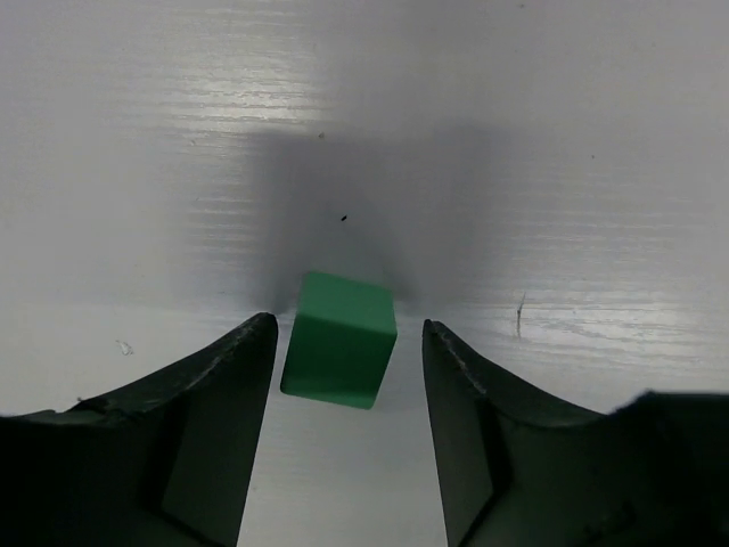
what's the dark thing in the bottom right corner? a black gripper finger
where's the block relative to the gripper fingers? The block is between the two gripper fingers.
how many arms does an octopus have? eight
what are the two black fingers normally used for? gripping and picking up objects
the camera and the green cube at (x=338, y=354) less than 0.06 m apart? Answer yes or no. No.
